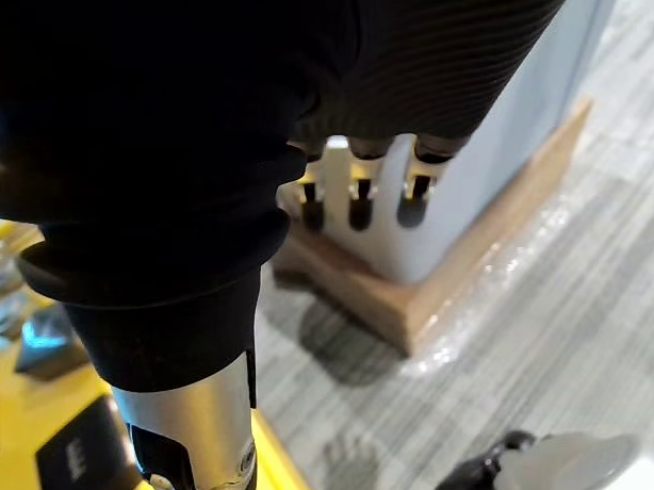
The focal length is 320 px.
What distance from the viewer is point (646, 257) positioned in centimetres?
55.8

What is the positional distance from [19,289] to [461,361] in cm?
77.6

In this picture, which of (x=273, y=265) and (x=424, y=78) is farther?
(x=273, y=265)

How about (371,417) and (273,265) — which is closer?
(371,417)

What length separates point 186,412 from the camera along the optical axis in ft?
0.251

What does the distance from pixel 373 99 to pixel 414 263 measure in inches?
13.81

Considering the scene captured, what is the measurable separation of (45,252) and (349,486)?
1.847 feet

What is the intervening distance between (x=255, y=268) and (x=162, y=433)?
48mm

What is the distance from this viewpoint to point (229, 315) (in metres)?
0.073

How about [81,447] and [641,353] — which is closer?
[81,447]

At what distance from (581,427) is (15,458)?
0.766 m

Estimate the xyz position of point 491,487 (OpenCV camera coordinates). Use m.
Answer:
(0.227, 0.335, 0.434)

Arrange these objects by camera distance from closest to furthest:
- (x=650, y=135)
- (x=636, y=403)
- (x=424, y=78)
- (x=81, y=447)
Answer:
(x=424, y=78) → (x=81, y=447) → (x=636, y=403) → (x=650, y=135)

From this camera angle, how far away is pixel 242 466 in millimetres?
92

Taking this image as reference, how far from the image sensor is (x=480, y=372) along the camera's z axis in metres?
0.518

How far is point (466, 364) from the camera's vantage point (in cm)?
52.8

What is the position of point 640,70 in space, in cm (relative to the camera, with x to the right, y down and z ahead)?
(73.5, -40.8, 77.0)

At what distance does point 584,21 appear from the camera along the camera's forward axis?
14.48 inches

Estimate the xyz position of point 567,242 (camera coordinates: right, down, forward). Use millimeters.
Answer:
(439, -4, 601)

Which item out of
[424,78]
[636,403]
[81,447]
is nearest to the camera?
[424,78]

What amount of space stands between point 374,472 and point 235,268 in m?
0.545

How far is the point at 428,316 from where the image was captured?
49.7cm

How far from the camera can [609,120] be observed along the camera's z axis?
0.718 metres
